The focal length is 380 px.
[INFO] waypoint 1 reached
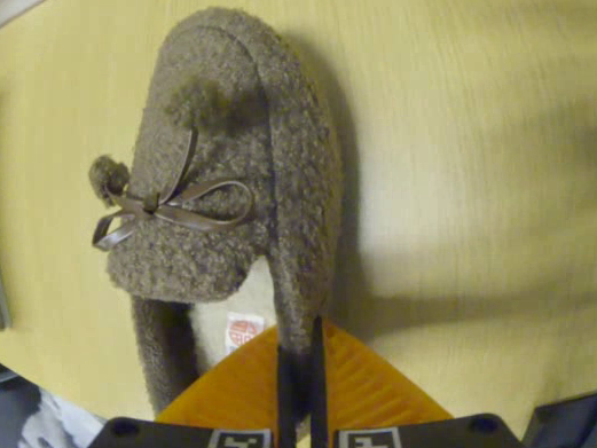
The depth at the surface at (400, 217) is 6.9 inches.
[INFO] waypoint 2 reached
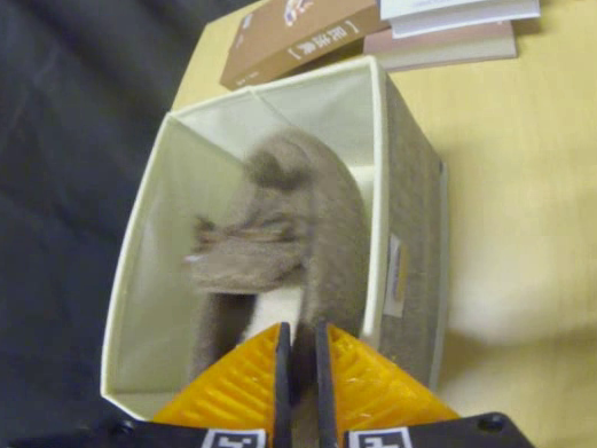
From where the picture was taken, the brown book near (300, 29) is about 17.0 inches away.
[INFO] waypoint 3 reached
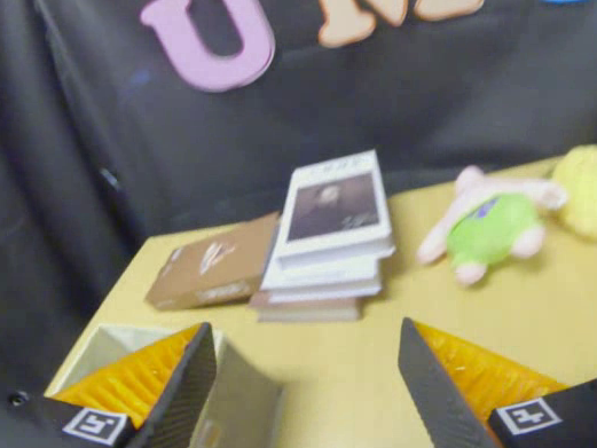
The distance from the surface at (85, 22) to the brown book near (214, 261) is 32.2 inches.
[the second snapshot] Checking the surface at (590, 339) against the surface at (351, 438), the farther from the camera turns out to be the surface at (590, 339).
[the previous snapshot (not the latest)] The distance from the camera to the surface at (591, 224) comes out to 9.5 inches.
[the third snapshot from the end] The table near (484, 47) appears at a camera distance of 6.1 inches.
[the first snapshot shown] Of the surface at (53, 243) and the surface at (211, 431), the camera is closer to the surface at (211, 431).
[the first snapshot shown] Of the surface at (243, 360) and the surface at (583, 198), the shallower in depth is the surface at (243, 360).
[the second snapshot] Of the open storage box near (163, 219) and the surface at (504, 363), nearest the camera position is the surface at (504, 363).
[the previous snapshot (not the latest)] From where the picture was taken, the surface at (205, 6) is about 31.0 inches away.
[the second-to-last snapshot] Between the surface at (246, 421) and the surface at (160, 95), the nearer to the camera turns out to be the surface at (246, 421).
